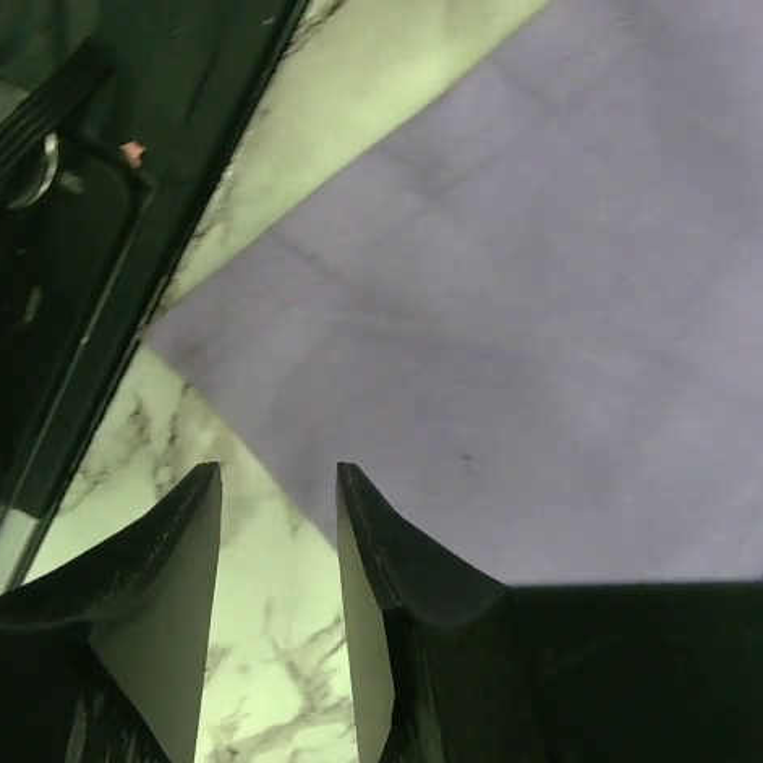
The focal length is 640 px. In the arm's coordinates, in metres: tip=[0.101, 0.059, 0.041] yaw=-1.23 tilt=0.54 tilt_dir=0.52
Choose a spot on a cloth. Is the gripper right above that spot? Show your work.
Cloth: pixel (541, 315)
Where the gripper would land: (293, 424)
Gap right in the picture ~ 0.065 m
Gap up in the picture ~ 0.032 m
Picture right, in the arm's axes = (cos(yaw), sin(yaw)) = (cos(-1.23), sin(-1.23)) = (0.334, -0.942)
Picture up, in the arm's axes = (-sin(yaw), cos(yaw)) = (0.942, 0.334)
Move = gap right * picture right + gap up * picture up = 0.065 * (0.334, -0.942) + 0.032 * (0.942, 0.334) = (0.052, -0.051) m
Goal = tip + move = (0.101, 0.059) + (0.052, -0.051) = (0.153, 0.008) m
Distance to move = sqrt(0.052**2 + (-0.051)**2) = 0.073 m
Lined up (within 0.02 m)? 0.073 >= 0.02, so no
